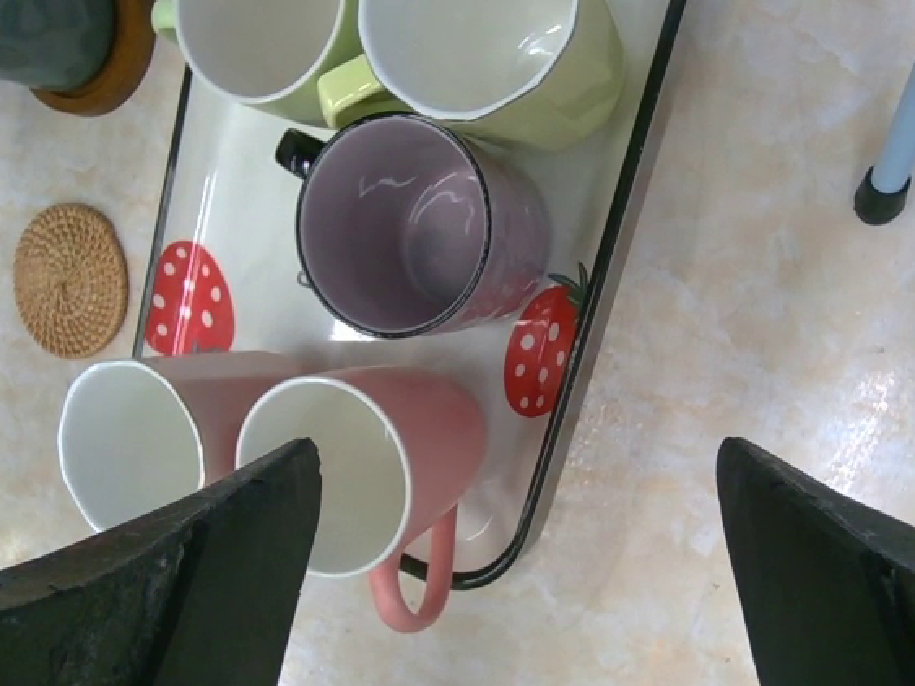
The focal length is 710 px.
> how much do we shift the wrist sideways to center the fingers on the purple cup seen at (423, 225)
left 5.3 centimeters
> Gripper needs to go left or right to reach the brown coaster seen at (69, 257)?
left
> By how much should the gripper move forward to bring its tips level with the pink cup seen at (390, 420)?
7.3 centimeters
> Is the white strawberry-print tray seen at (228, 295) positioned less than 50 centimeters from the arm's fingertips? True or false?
true
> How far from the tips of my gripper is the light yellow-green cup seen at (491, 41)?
24.0 centimeters
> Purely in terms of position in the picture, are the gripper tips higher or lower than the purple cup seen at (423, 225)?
lower
